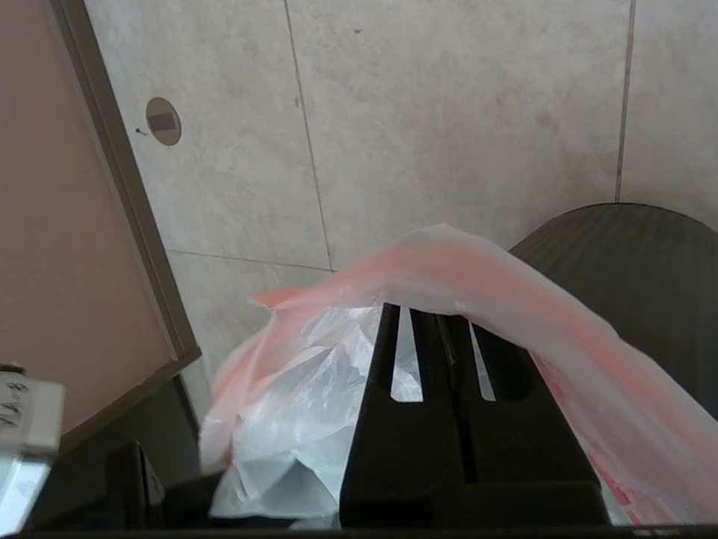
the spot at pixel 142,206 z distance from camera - 0.72 m
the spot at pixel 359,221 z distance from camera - 0.52 m
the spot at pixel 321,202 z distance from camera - 0.54 m
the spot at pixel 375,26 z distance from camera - 0.43 m
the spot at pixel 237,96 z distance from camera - 0.56 m
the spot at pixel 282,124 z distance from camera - 0.54 m
